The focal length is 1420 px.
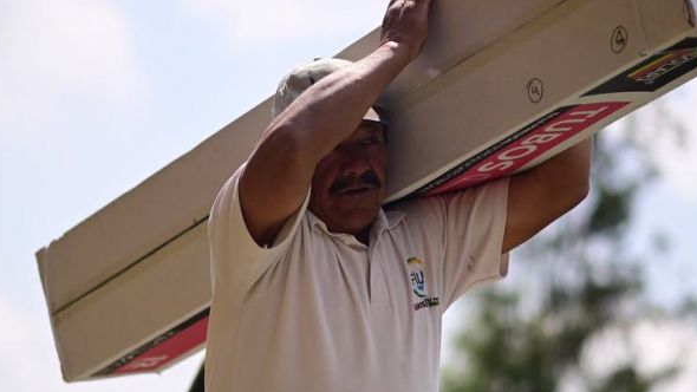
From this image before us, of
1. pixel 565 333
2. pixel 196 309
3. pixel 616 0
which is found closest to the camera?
pixel 616 0

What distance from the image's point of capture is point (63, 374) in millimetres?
4005

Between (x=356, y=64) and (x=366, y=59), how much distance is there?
0.12ft

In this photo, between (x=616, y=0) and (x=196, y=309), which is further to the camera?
(x=196, y=309)

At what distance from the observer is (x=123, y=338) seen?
3.80 m

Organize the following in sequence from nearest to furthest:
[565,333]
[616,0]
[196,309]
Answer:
1. [616,0]
2. [196,309]
3. [565,333]

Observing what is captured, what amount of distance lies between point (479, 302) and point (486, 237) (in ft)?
86.5

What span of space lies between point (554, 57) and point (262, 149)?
65 cm

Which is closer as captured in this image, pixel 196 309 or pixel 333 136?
pixel 333 136

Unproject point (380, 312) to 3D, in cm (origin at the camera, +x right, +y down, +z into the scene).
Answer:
(7, 25, 307)

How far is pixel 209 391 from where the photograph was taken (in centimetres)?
309

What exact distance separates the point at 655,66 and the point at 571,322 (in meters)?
26.4

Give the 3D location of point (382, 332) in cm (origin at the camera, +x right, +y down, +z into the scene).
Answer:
(7, 29, 305)

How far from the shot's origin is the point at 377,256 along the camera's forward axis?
3.17 metres

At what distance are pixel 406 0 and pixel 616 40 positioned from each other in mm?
567

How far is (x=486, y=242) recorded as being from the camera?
11.3 feet

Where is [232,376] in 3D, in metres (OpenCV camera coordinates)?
(-0.25, 0.38, 3.02)

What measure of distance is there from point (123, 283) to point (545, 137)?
1.23 m

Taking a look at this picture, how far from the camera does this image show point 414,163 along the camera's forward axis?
130 inches

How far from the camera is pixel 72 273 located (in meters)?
3.90

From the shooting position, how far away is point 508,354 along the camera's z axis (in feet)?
96.1

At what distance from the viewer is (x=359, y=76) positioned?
9.90 ft

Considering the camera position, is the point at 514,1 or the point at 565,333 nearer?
the point at 514,1
